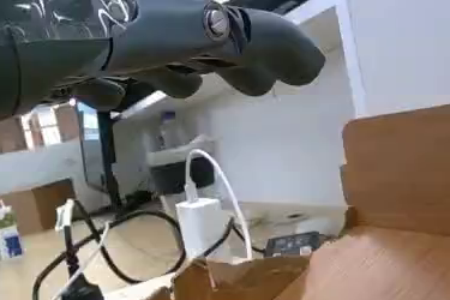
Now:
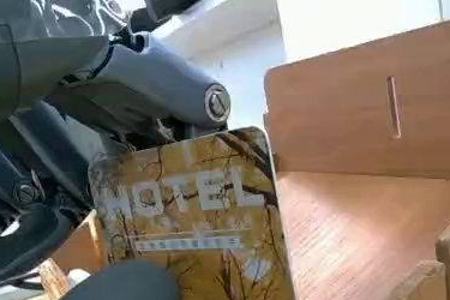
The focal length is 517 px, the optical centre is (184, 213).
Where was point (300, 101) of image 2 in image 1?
[388, 155]
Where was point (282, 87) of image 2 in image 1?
[365, 139]
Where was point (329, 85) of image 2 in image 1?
[424, 140]
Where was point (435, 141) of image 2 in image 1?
out of view
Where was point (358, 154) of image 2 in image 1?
out of view
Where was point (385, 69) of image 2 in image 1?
out of view
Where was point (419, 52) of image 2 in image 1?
out of view
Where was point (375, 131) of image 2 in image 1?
out of view
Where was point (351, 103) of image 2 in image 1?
out of view
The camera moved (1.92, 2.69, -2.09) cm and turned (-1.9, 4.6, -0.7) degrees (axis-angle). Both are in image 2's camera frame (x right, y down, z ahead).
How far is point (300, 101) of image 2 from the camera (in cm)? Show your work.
Match in image 1: (388, 155)
Lens distortion: small
With the camera's turn undone = (388, 155) rotated by (1.9, -4.6, 0.7) degrees = (343, 142)
Disparity in x = 343 - 300 = 43 px
Pixels from centre = 343 - 184 = 159 px
Depth = (focal length · move right - pixels from centre · move ahead) / disparity = (517 · 1.92 - 159 · (-2.09)) / 43 = (992.64 - (-332.31)) / 43 = 1324.95 / 43 = 30.8 cm
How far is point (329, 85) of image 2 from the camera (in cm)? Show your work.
Match in image 1: (424, 140)
Lens distortion: small
With the camera's turn undone = (424, 140) rotated by (1.9, -4.6, 0.7) degrees = (377, 128)
Disparity in x = 377 - 329 = 48 px
Pixels from centre = 377 - 184 = 193 px
Depth = (focal length · move right - pixels from centre · move ahead) / disparity = (517 · 1.92 - 193 · (-2.09)) / 48 = (992.64 - (-403.37)) / 48 = 1396.01 / 48 = 29.1 cm
